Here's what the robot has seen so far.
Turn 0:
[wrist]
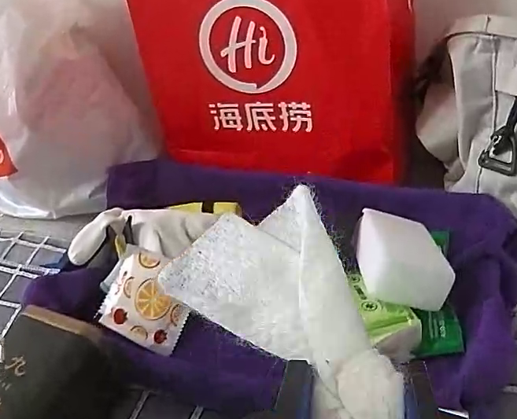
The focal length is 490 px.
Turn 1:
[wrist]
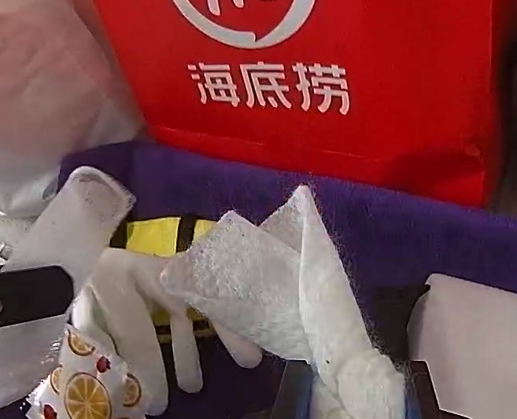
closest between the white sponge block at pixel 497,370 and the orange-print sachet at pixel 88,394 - the white sponge block
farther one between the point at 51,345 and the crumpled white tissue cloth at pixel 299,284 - the point at 51,345
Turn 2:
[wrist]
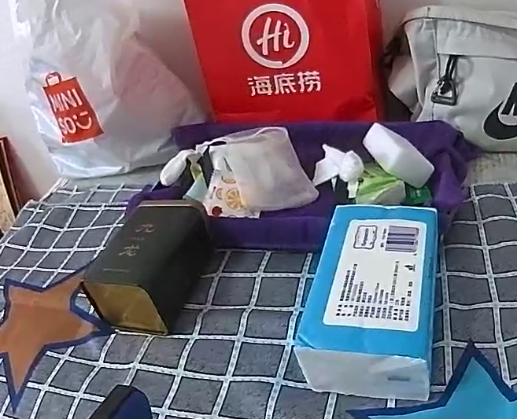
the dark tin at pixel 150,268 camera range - 40.2 centimeters
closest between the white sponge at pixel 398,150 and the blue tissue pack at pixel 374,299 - the blue tissue pack
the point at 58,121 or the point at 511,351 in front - the point at 511,351
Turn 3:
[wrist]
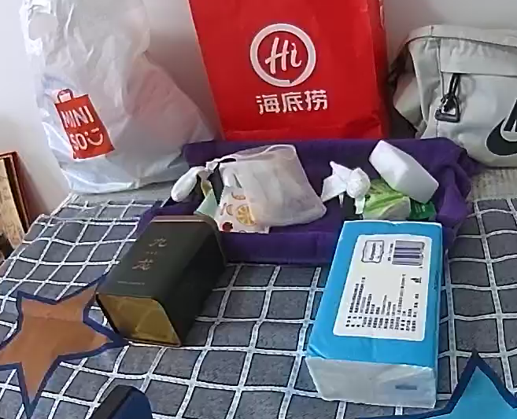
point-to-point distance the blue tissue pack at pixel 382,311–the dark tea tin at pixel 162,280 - 19.1 centimeters
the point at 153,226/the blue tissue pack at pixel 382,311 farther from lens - the point at 153,226
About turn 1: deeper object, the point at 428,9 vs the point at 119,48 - the point at 119,48
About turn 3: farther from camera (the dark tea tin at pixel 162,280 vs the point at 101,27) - the point at 101,27
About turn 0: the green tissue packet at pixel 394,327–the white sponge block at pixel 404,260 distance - 4.0 centimeters
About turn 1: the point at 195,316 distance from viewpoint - 22.7 centimeters
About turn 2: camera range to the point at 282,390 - 34.2 centimeters
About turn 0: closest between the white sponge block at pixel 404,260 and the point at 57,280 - the white sponge block at pixel 404,260
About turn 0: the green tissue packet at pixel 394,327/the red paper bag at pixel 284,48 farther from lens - the red paper bag
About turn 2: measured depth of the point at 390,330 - 29.9 centimeters
